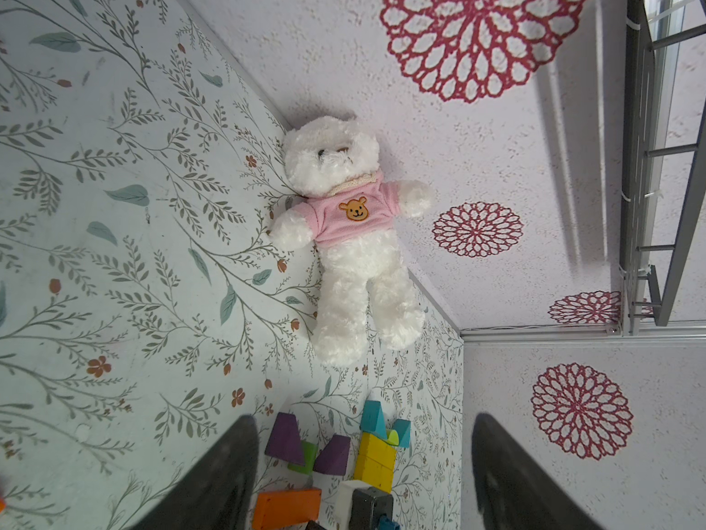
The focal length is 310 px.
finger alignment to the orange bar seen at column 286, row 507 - Left: 88 mm, down: 281 mm
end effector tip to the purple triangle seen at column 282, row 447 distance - 286 mm
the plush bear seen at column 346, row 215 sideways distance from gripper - Left: 31 mm
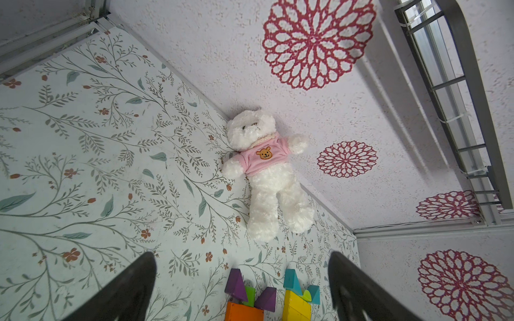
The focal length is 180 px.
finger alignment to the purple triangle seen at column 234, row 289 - Left: 19 mm, down: 265 mm
